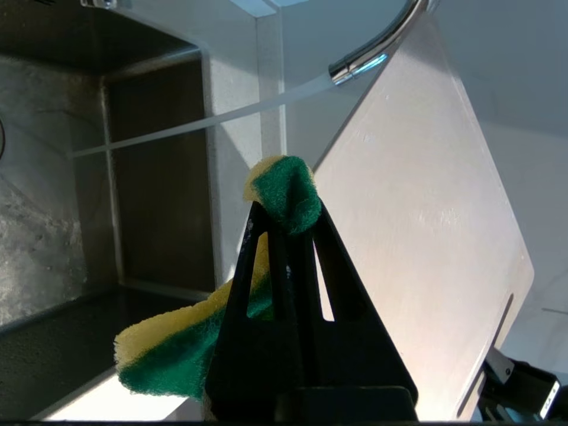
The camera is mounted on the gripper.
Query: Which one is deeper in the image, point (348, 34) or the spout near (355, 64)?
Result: point (348, 34)
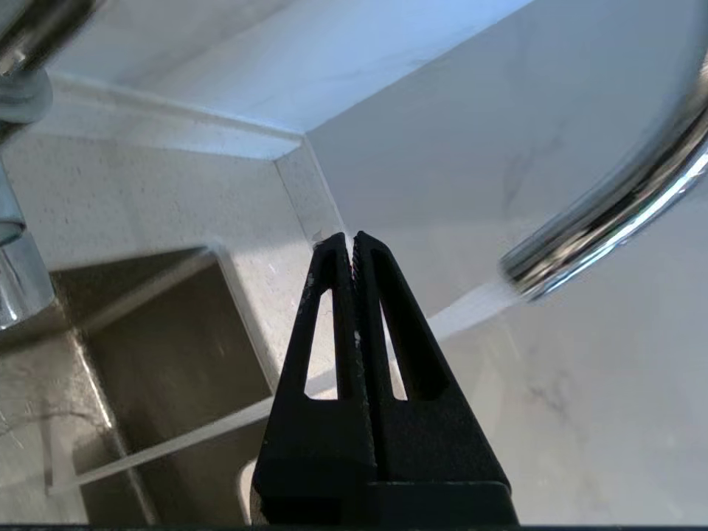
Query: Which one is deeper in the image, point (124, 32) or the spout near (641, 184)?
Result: point (124, 32)
